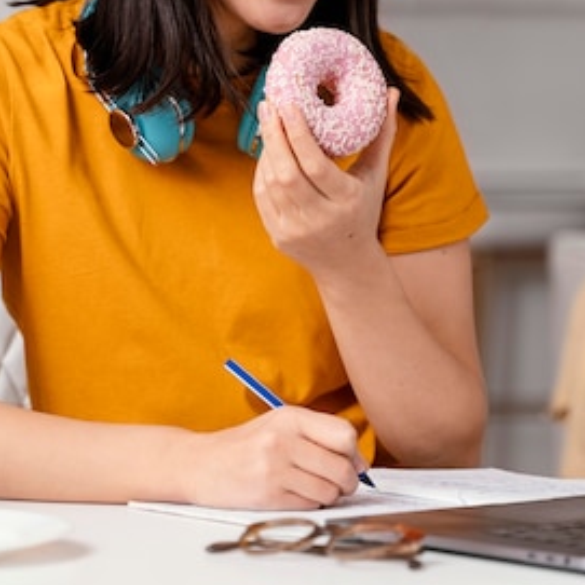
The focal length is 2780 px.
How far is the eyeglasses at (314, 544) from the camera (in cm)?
174.8
